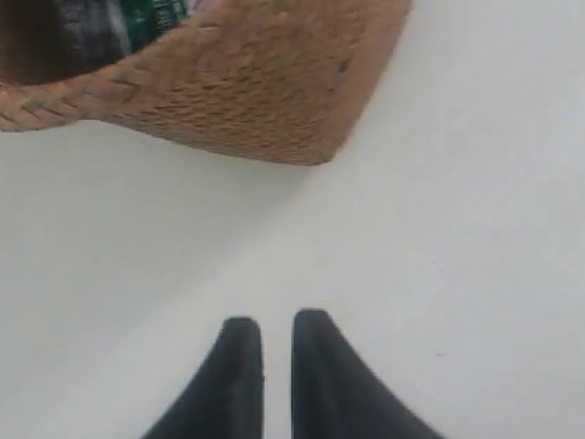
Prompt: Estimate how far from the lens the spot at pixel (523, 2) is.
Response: Approximately 448 mm.

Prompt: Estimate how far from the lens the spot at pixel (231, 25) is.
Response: Approximately 244 mm.

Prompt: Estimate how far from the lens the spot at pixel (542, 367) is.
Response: Approximately 412 mm.

